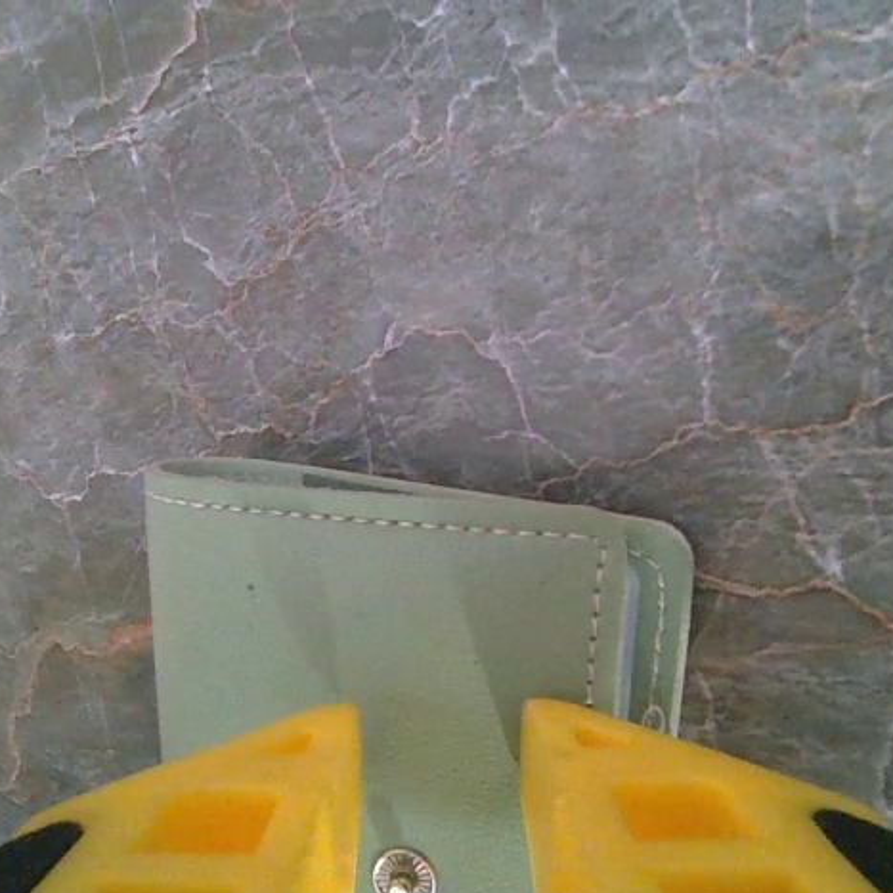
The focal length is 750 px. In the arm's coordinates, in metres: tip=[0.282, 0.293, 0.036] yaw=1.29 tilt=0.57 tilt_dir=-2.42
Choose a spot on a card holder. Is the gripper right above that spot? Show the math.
Card holder: at (391, 593)
Where the gripper would land: (451, 722)
Offset right in the picture ≈ -0.008 m
Offset up in the picture ≈ 0.016 m
Picture right, in the arm's axes = (cos(yaw), sin(yaw)) = (cos(1.29), sin(1.29)) = (0.277, 0.961)
Picture up, in the arm's axes = (-sin(yaw), cos(yaw)) = (-0.961, 0.277)
Move = offset right × picture right + offset up × picture up = -0.008 × (0.277, 0.961) + 0.016 × (-0.961, 0.277) = (-0.018, -0.003) m
New position = tip + move = (0.282, 0.293) + (-0.018, -0.003) = (0.264, 0.290) m
Distance to move = √((-0.018)² + (-0.003)²) = 0.018 m
Lined up (within 0.02 m)? 0.018 < 0.02, so yes
